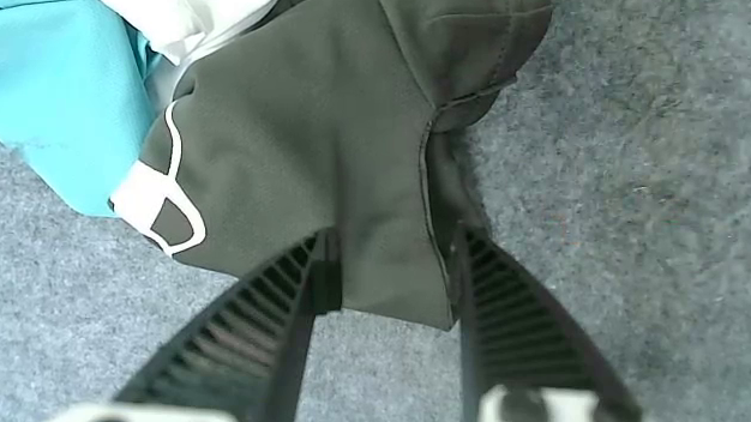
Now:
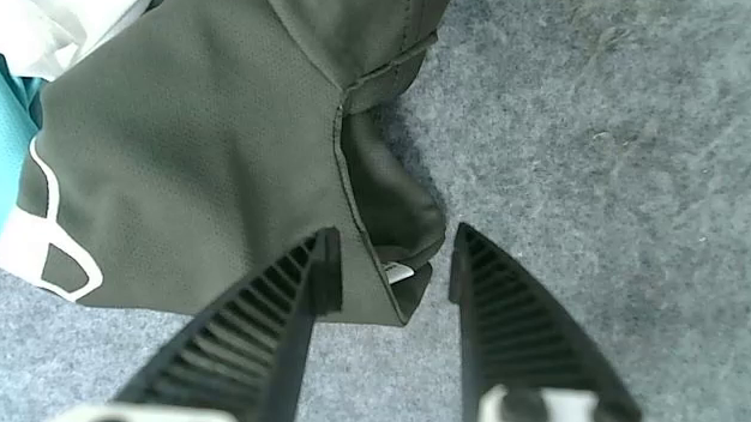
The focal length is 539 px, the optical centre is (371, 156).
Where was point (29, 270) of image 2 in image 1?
[141, 219]
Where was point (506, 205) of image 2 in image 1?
[547, 240]
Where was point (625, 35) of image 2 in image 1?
[675, 104]
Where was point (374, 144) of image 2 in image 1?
[446, 163]
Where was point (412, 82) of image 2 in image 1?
[483, 115]
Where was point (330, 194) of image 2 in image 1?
[409, 197]
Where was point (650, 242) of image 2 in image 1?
[672, 295]
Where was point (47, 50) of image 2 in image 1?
[186, 34]
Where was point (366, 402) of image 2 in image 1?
[386, 408]
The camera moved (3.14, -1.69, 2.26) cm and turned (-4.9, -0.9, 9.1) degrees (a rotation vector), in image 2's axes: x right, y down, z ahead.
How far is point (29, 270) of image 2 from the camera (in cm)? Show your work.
Same point in image 1: (141, 219)
Lens distortion: small
With the camera's turn undone = (141, 219) rotated by (4.9, 0.9, -9.1) degrees = (162, 207)
Disparity in x = 162 − 29 = 133 px
Pixels from centre = 162 − 371 = -209 px
Depth = (focal length × move right − pixels from centre × move ahead) ÷ disparity = (539 × 3.14 − (-209) × 2.26) ÷ 133 = (1692.46 − (-472.34)) ÷ 133 = 2164.8 ÷ 133 = 16.3 cm
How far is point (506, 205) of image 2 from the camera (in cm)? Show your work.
Same point in image 1: (547, 240)
Lens distortion: small
With the camera's turn undone = (547, 240) rotated by (4.9, 0.9, -9.1) degrees = (562, 164)
Disparity in x = 562 − 506 = 56 px
Pixels from centre = 562 − 371 = 191 px
Depth = (focal length × move right − pixels from centre × move ahead) ÷ disparity = (539 × 3.14 − 191 × 2.26) ÷ 56 = (1692.46 − 431.66) ÷ 56 = 1260.8 ÷ 56 = 22.5 cm
